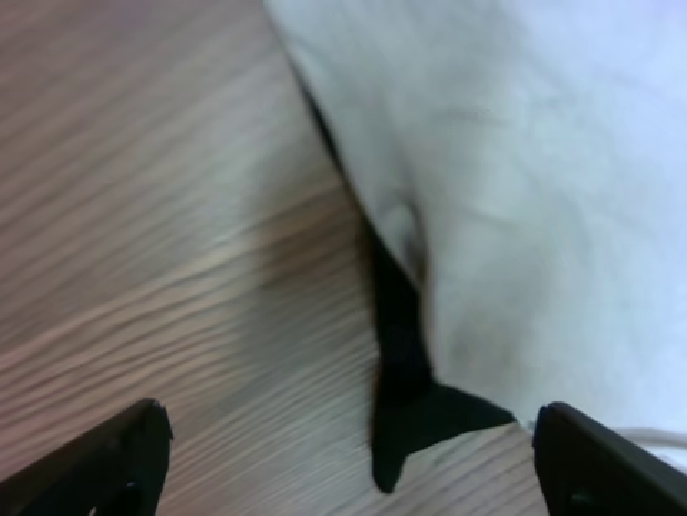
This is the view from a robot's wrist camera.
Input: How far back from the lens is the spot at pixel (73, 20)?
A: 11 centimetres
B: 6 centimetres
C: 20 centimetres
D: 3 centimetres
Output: C: 20 centimetres
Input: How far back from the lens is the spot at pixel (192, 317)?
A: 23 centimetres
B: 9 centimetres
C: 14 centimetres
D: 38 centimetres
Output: A: 23 centimetres
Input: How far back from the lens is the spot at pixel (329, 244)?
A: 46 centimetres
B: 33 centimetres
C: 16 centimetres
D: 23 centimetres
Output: D: 23 centimetres
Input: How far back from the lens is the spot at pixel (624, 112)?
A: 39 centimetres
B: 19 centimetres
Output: B: 19 centimetres
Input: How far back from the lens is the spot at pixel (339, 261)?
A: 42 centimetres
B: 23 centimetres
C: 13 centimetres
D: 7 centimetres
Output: B: 23 centimetres
